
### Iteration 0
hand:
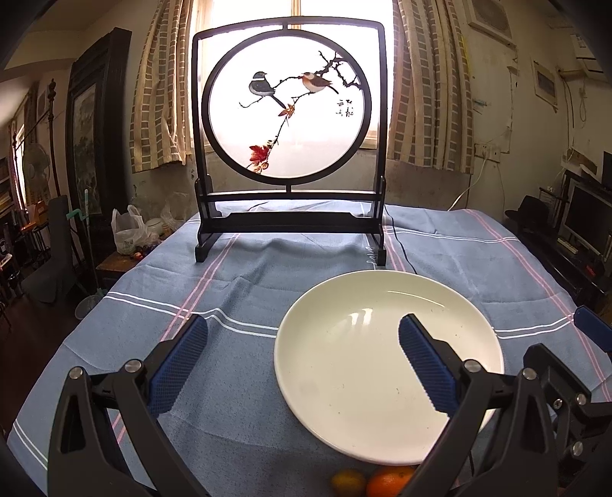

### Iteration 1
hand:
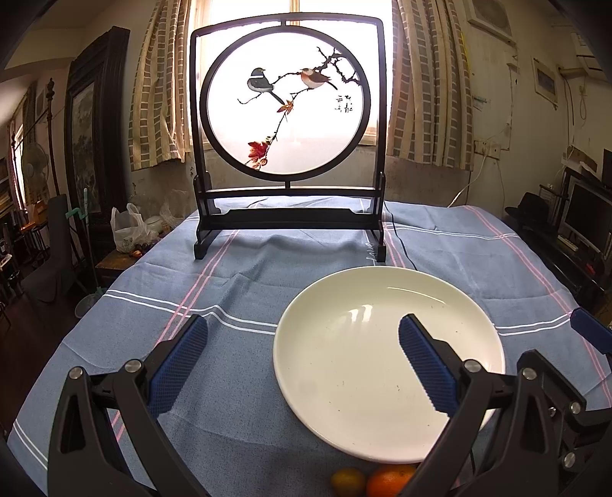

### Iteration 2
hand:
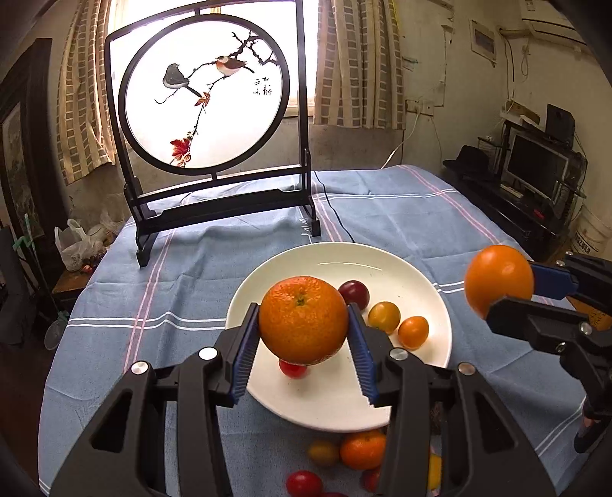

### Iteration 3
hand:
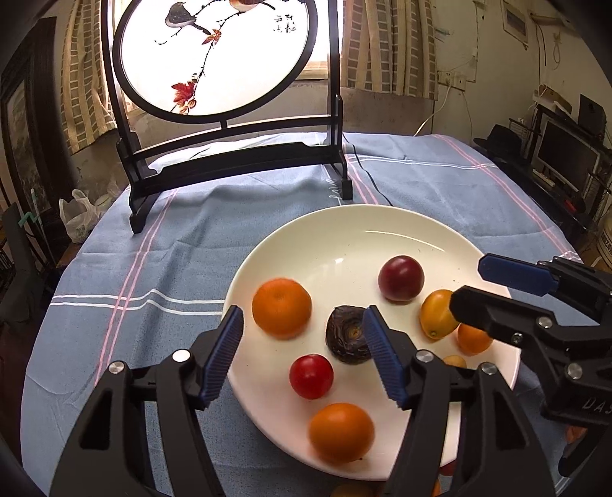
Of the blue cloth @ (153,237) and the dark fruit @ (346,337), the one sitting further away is the blue cloth.
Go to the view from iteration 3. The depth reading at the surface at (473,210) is 31 centimetres.
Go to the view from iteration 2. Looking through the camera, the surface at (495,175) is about 94 centimetres away.
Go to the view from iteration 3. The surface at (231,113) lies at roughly 29 centimetres from the camera.
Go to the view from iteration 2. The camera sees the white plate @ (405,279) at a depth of 30 centimetres.
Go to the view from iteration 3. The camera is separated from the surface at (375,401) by 14 centimetres.
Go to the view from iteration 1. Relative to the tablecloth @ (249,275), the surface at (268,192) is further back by 7 centimetres.
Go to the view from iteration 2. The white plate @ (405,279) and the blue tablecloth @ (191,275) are 32 centimetres apart.
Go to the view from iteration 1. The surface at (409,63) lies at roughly 66 centimetres from the camera.
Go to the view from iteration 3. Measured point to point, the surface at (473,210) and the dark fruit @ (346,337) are 32 centimetres apart.
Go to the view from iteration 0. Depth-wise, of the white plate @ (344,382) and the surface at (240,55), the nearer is the white plate @ (344,382).
